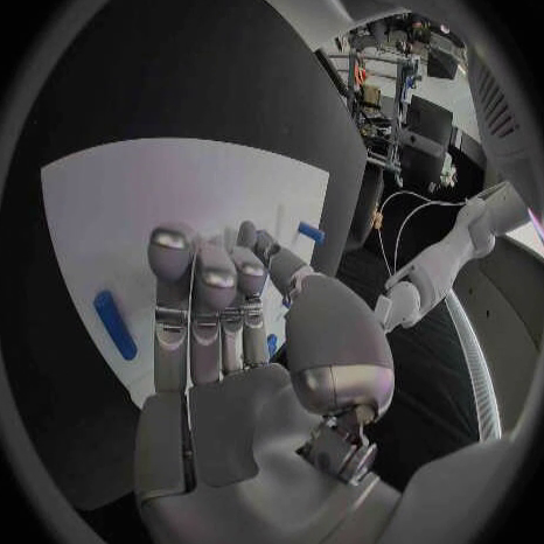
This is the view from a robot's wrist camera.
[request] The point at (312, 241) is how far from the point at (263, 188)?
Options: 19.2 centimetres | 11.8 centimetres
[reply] 19.2 centimetres
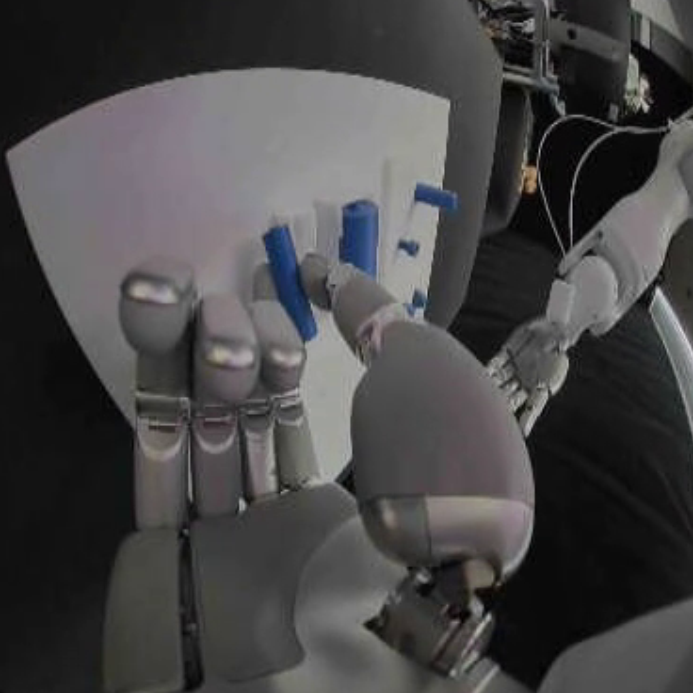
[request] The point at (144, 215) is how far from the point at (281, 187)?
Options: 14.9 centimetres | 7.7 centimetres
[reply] 7.7 centimetres
